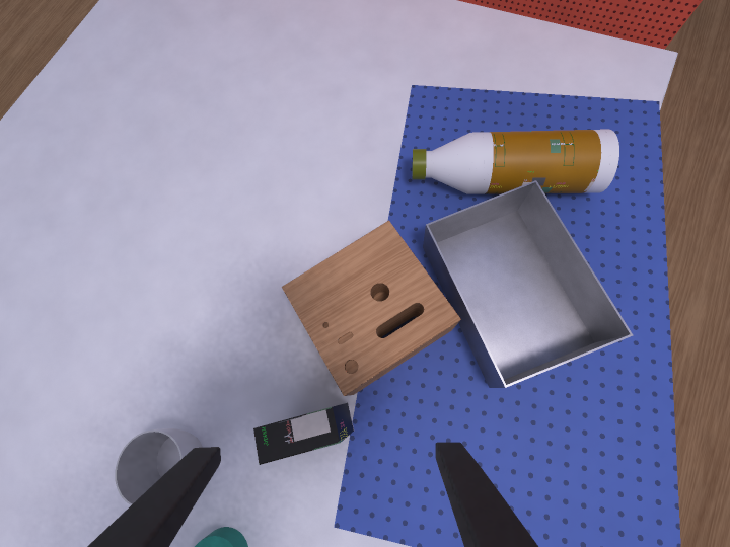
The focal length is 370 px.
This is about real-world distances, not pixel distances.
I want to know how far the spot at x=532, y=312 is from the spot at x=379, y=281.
Around 153 mm.
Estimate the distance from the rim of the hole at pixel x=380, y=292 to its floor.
Around 31 mm.
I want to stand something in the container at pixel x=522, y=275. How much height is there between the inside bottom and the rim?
Around 55 mm.
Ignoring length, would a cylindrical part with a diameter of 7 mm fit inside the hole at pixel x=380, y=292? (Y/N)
Y.
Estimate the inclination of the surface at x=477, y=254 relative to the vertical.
Around 90°.
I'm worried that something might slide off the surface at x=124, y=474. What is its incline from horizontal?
Around 89°.
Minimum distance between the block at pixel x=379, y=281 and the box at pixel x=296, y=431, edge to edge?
Around 9 mm.
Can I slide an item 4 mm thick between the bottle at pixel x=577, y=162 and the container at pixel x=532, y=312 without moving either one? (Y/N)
Y.
